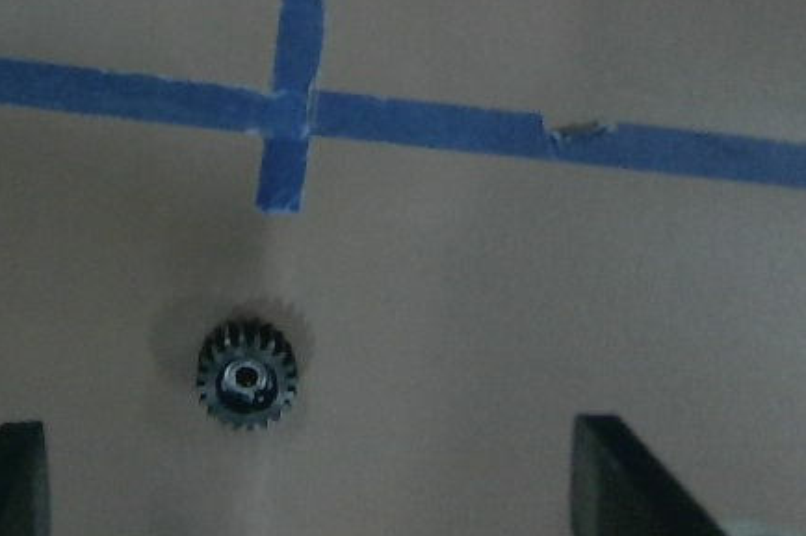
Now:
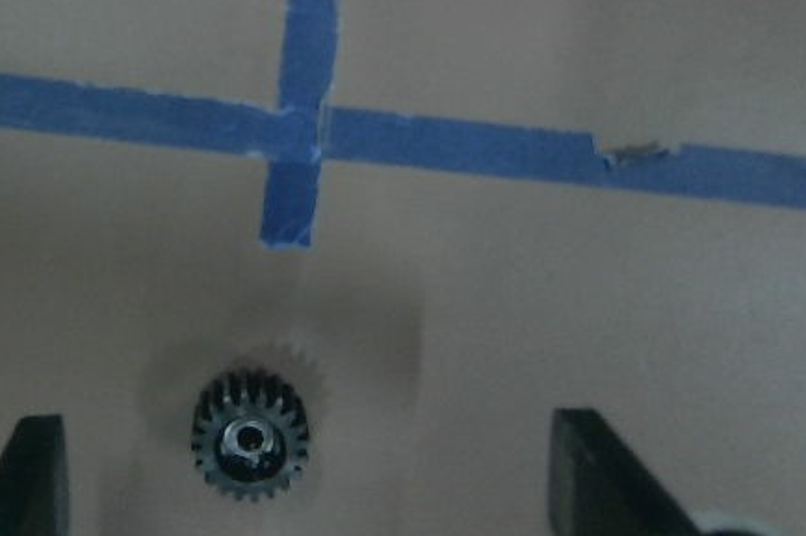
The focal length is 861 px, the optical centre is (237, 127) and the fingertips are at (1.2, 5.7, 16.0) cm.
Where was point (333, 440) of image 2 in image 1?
[318, 378]
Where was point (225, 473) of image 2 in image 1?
[225, 406]
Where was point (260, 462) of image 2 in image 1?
[255, 397]
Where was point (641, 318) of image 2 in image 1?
[583, 273]
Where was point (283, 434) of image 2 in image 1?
[275, 372]
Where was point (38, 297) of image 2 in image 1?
[65, 257]
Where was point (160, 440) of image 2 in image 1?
[169, 378]
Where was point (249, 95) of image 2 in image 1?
[248, 80]
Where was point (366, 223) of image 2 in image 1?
[347, 191]
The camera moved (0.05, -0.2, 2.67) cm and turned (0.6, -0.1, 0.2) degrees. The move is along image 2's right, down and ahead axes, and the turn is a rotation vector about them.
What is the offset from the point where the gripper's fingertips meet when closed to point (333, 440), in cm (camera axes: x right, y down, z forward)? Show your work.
Same point in image 1: (318, 378)
Lens distortion: small
Without the rotation = (318, 378) rotated by (-0.6, 0.1, -0.2) degrees = (321, 388)
Disparity in y = 388 − 440 = -52 px
Pixels from centre = 388 − 127 = 261 px
Depth = (focal length × move down − pixels from centre × move ahead) / disparity = (861 × (-0.2) − 261 × 2.67) / (-52) = (-172.2 − 696.87) / (-52) = -869.07 / (-52) = 16.7 cm
Right of the camera = (x − centre x) × depth / focal length = (333 − 237) × 16.7 / 861 = 1.9 cm
Down from the camera = (y − centre y) × depth / focal length = (440 − 127) × 16.7 / 861 = 6.1 cm
Offset = (right, down, depth) − fingertips = (1.9, 6.1, 16.7) − (1.2, 5.7, 16.0) = (0.7, 0.4, 0.7) cm
Is that point where the fingertips would close? maybe
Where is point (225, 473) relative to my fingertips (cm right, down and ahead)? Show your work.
Same point in image 1: (225, 406)
Lens distortion: small
Without the rotation = (225, 406) rotated by (-0.6, 0.1, -0.2) degrees = (227, 416)
Disparity in y = 416 − 473 = -57 px
Pixels from centre = 416 − 127 = 289 px
Depth = (focal length × move down − pixels from centre × move ahead) / disparity = (861 × (-0.2) − 289 × 2.67) / (-57) = (-172.2 − 771.63) / (-57) = -943.83 / (-57) = 16.6 cm
Right of the camera = (x − centre x) × depth / focal length = (225 − 237) × 16.6 / 861 = -0.2 cm
Down from the camera = (y − centre y) × depth / focal length = (473 − 127) × 16.6 / 861 = 6.7 cm
Offset = (right, down, depth) − fingertips = (-0.2, 6.7, 16.6) − (1.2, 5.7, 16.0) = (-1.4, 1.0, 0.6) cm
Is that point where the fingertips would close? yes
